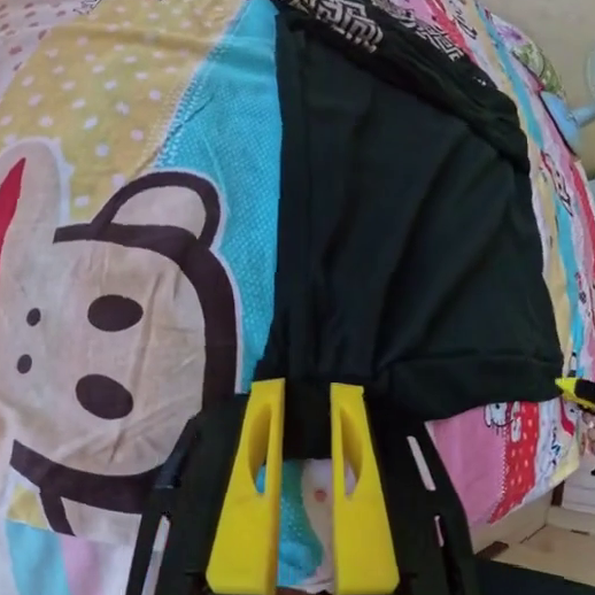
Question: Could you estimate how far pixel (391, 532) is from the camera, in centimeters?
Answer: About 6 centimeters.

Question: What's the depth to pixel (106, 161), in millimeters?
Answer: Maybe 159 millimeters.

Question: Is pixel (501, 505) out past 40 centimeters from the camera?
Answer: No

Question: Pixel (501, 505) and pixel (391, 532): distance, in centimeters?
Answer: 30 centimeters

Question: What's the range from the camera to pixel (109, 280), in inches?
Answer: 6 inches.

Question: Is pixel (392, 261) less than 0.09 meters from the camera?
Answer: No

